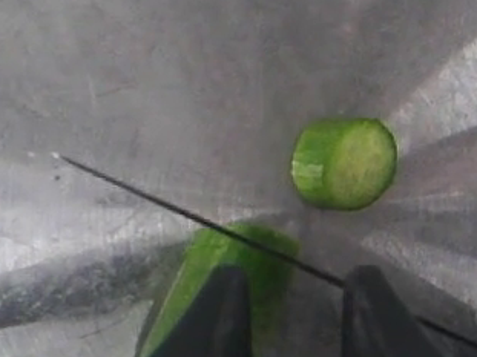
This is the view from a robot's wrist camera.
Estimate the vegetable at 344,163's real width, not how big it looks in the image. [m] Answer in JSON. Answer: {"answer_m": 0.027}
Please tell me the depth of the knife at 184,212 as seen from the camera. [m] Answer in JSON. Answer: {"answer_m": 0.171}
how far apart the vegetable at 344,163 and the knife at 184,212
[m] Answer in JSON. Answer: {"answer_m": 0.039}
